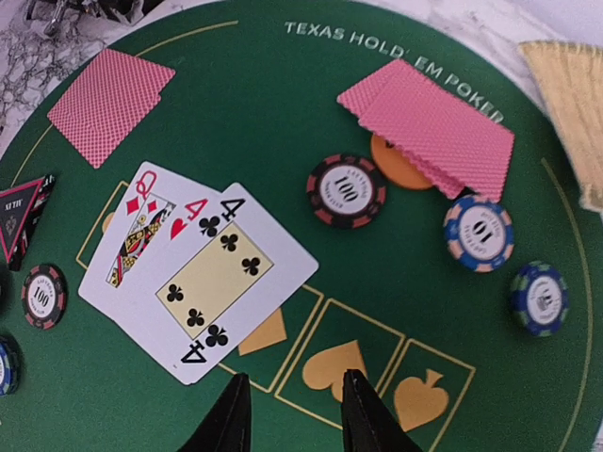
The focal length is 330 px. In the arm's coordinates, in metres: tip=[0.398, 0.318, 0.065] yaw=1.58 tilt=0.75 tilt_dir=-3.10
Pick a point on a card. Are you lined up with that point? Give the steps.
Card: at (233, 267)
Going straight down, the gripper lands at: (300, 365)
Error right in the image ≈ -0.033 m
Error up in the image ≈ 0.048 m
Image right, in the arm's axes = (cos(yaw), sin(yaw)) = (cos(1.58), sin(1.58)) = (-0.009, 1.000)
Image up, in the arm's axes = (-sin(yaw), cos(yaw)) = (-1.000, -0.009)
Move = error right · image right + error up · image up = -0.033 · (-0.009, 1.000) + 0.048 · (-1.000, -0.009) = (-0.048, -0.033) m
Target = tip + move = (0.398, 0.318) + (-0.048, -0.033) = (0.350, 0.285) m
Length of the move = √((-0.048)² + (-0.033)²) = 0.058 m
Lined up (within 0.02 m)? 0.058 ≥ 0.02, so no
